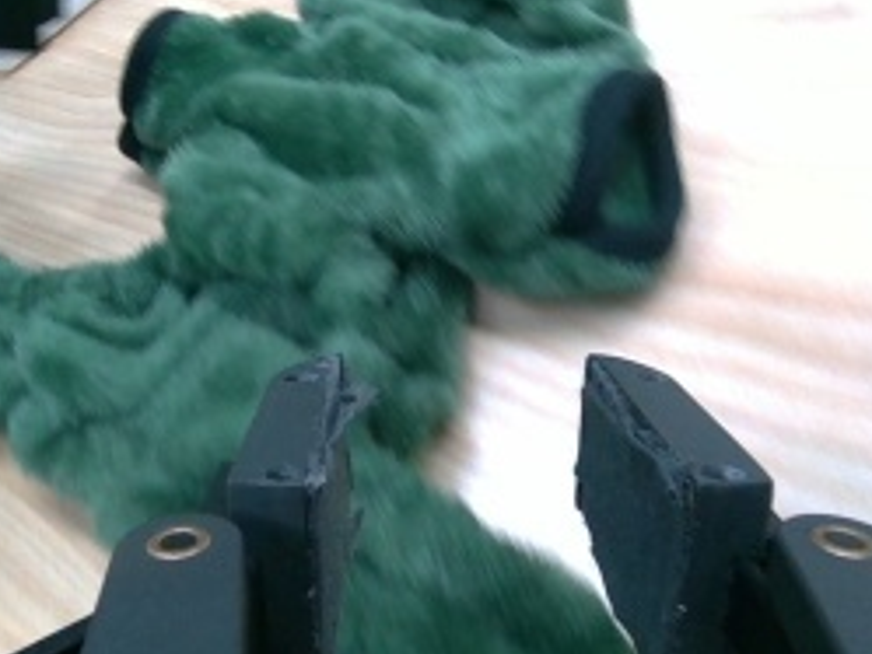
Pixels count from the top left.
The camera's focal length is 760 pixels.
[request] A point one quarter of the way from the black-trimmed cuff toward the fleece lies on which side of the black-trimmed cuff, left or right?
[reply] left
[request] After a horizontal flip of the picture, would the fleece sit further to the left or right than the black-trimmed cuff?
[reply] right
